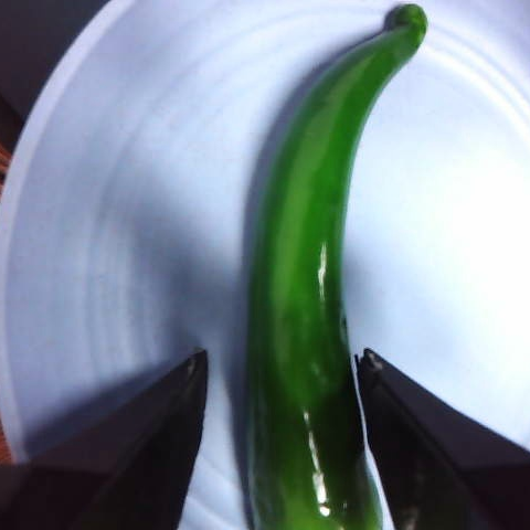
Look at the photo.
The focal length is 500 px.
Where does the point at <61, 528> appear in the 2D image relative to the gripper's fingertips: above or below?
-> below
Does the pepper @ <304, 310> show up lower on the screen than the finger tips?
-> no
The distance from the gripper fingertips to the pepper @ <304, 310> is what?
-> 1.9 centimetres
